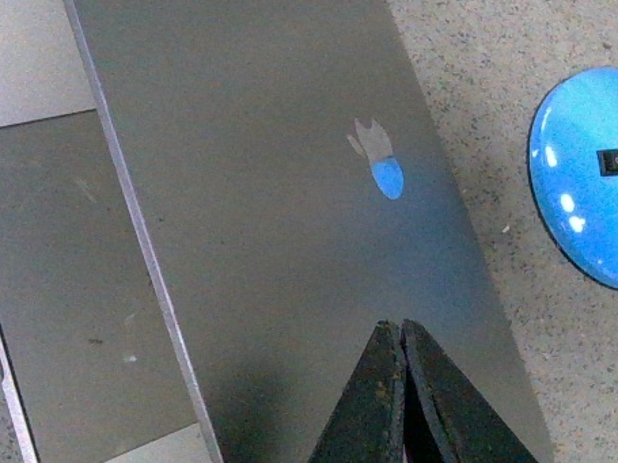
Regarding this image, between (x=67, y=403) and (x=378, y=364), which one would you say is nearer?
(x=378, y=364)

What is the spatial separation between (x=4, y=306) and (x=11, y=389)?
0.098 ft

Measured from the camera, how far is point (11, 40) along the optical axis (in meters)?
0.23

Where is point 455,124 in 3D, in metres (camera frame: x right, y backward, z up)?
(0.081, -0.292, 0.059)

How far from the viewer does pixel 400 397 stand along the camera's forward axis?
77 millimetres

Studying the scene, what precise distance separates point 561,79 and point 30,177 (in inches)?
11.65

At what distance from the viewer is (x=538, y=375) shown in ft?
0.91

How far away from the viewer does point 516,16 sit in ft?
1.06

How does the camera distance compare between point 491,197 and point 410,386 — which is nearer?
point 410,386

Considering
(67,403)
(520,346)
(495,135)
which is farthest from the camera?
(495,135)

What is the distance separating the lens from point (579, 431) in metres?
0.28

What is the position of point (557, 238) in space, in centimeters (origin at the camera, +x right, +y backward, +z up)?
(13.9, -29.4, -0.4)

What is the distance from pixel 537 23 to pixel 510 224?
0.445 feet

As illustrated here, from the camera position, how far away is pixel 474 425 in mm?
71

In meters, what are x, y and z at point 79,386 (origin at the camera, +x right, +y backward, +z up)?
(-0.086, -0.208, -0.058)

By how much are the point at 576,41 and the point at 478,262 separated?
0.18 m

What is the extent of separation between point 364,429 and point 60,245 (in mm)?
179

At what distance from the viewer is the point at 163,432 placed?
0.21 m

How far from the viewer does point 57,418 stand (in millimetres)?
204

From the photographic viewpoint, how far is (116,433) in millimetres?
209

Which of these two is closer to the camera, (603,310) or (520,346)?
(520,346)

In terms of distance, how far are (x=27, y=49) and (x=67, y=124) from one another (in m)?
0.04

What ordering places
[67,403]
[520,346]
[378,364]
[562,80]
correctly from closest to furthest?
[378,364]
[67,403]
[520,346]
[562,80]
